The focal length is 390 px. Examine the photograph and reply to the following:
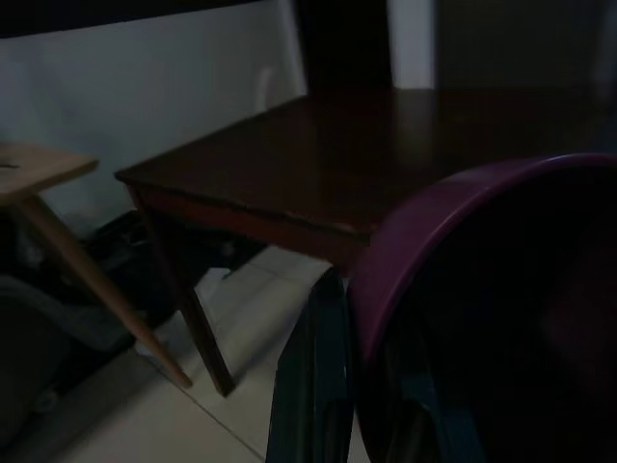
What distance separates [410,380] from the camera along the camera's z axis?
0.217 feet

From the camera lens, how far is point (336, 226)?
1.320 ft

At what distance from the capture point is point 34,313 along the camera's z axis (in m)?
1.03

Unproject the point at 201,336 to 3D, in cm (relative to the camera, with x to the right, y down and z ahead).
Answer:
(-25.6, 26.0, 95.0)

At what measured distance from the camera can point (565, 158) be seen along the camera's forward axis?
73mm

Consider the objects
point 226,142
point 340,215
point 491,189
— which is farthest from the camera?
point 226,142

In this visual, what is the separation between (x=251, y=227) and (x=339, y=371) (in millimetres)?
467

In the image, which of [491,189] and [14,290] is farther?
[14,290]

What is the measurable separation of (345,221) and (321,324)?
0.33m

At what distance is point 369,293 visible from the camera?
7.9 centimetres

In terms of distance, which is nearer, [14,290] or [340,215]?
[340,215]

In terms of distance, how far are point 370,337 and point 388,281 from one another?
0.01m

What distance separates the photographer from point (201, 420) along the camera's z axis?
0.99m

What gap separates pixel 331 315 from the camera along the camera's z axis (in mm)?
77

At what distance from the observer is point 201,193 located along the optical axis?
1.900 feet

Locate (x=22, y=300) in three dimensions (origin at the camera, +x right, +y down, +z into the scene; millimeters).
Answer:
(-743, 186, 1022)

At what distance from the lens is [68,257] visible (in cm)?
91.0

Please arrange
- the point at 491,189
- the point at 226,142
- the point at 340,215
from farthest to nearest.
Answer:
the point at 226,142 > the point at 340,215 > the point at 491,189

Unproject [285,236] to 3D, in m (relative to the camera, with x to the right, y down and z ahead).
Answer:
(-0.027, 0.010, 0.480)

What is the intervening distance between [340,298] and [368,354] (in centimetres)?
1.4

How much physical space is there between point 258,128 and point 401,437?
0.84 meters

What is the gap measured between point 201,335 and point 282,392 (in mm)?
941

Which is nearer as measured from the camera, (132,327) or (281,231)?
(281,231)
